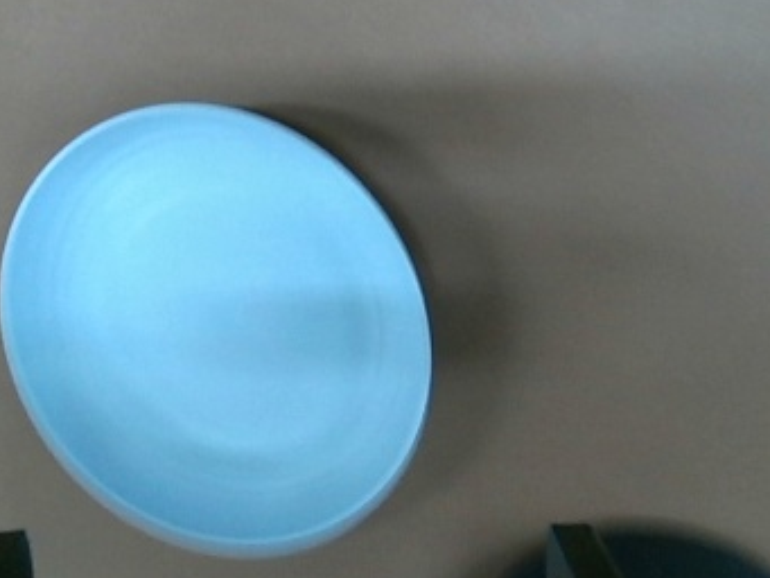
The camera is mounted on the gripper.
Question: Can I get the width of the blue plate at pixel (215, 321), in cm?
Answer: approx. 20.0 centimetres

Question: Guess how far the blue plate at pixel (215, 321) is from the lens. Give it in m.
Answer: approx. 0.396 metres

